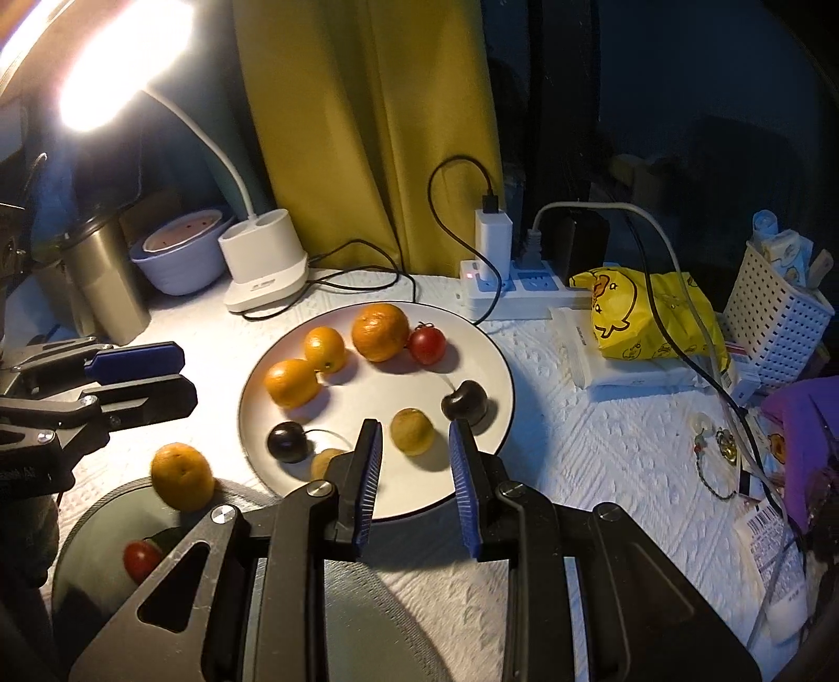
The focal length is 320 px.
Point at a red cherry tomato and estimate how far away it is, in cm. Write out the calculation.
Position in the image: (426, 344)
Opposite edges: (411, 333), (443, 357)
Apparent size = sqrt((443 - 411)**2 + (357 - 333)**2) = 40 px
Real size ~ 2.9 cm
Depth = focal length * real size / apparent size = 320 * 2.9 / 40 = 23.2 cm
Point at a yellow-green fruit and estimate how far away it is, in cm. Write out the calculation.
Position in the image: (412, 432)
Opposite edges: (396, 414), (428, 450)
Apparent size = sqrt((428 - 396)**2 + (450 - 414)**2) = 48 px
Real size ~ 2.8 cm
Depth = focal length * real size / apparent size = 320 * 2.8 / 48 = 18.7 cm
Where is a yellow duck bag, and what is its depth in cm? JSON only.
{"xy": [645, 315], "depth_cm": 18.4}
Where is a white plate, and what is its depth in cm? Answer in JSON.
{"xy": [488, 362], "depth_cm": 21.7}
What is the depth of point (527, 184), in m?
0.313
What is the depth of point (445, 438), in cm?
19.3
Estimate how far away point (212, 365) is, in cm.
26.1
